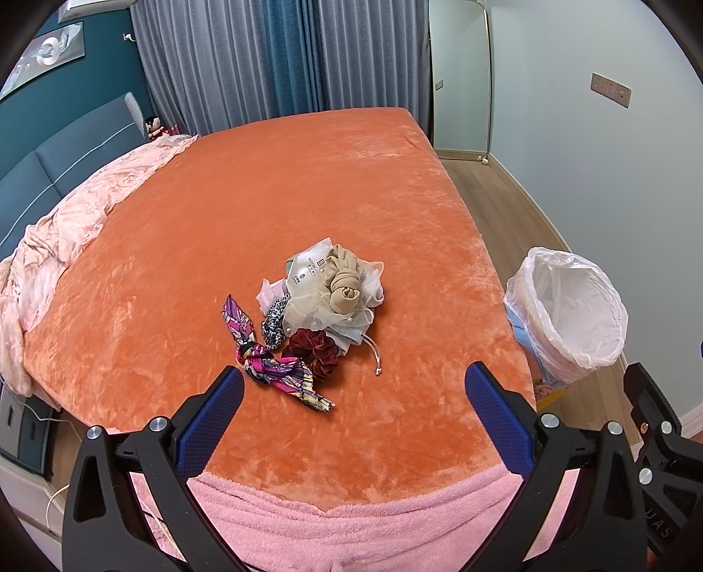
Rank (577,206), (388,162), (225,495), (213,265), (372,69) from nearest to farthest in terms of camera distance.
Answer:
(225,495), (213,265), (388,162), (577,206), (372,69)

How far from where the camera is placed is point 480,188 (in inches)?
62.65

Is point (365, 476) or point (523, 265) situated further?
point (523, 265)

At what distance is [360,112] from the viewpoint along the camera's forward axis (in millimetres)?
1298

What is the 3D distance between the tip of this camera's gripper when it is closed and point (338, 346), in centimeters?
22.1

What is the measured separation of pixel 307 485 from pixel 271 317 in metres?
0.237

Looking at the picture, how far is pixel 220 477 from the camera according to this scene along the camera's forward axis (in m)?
0.255

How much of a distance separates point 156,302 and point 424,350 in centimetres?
53.4

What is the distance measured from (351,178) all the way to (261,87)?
5.461 ft

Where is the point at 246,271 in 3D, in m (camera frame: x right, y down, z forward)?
(-0.209, -0.028, 0.504)

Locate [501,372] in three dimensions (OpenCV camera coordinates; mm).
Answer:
(207, 121, 321)

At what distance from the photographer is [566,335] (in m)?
0.474

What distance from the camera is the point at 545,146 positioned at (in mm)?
1108

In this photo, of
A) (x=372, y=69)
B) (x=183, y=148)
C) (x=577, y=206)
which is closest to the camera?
(x=577, y=206)

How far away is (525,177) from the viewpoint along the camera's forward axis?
1.405 m

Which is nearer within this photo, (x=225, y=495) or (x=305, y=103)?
(x=225, y=495)

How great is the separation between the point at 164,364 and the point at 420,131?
3.948 feet

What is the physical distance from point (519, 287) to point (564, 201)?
1168mm

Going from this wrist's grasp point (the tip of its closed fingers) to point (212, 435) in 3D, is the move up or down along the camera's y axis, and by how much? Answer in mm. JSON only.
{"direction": "down", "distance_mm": 21}

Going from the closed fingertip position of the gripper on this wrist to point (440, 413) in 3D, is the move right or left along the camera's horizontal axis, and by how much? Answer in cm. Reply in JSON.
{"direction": "right", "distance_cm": 10.9}

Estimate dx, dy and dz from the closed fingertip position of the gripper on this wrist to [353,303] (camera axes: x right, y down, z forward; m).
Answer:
(0.002, -0.012, 0.212)

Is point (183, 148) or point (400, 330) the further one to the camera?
point (183, 148)

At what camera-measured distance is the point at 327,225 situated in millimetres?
578

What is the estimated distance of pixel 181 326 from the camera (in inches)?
16.58

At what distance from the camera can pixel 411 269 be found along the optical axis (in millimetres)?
465

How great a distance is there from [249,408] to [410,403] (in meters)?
0.211

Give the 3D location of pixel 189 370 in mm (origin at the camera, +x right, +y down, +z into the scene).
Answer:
(-258, 134, 358)
